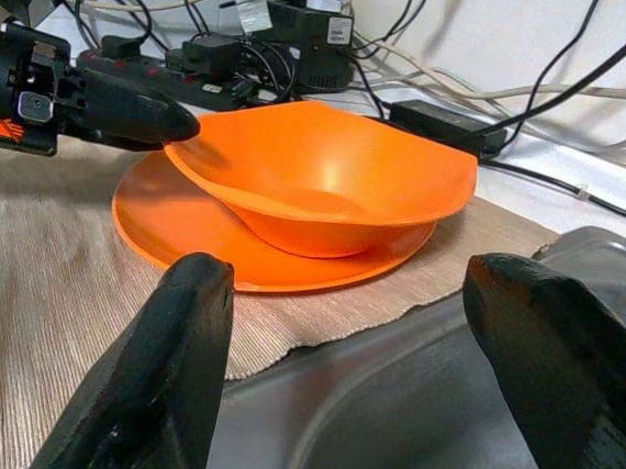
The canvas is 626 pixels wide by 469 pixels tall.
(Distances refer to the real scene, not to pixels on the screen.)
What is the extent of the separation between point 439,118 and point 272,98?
21.5cm

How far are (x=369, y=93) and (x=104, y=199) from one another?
1.399ft

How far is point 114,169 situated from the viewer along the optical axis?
35.0 cm

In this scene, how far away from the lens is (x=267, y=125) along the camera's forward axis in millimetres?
343

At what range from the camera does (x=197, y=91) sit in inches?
21.28

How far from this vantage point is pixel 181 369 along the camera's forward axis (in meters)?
0.063

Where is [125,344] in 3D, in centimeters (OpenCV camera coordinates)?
(-2.8, 1.6, 6.5)

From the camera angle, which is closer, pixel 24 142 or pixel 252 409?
pixel 252 409

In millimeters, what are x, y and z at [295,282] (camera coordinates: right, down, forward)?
(-9, 26, 239)

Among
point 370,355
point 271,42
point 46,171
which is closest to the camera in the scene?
point 370,355

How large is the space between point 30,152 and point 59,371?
0.398ft

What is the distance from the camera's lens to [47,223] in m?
0.275

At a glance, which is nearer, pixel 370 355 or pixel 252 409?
pixel 252 409

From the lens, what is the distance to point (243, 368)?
0.190 m

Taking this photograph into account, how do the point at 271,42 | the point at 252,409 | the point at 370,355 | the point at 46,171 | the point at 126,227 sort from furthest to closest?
the point at 271,42 → the point at 46,171 → the point at 126,227 → the point at 370,355 → the point at 252,409

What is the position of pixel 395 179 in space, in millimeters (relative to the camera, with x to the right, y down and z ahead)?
(62, -41, 321)

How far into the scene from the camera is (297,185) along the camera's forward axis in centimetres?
34.3

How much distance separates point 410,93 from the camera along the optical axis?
601mm

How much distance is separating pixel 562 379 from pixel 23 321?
0.220m

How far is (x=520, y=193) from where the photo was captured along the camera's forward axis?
42.4cm

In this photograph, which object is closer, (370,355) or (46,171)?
(370,355)

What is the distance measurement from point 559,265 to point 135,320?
319 millimetres

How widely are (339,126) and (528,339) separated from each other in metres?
0.297
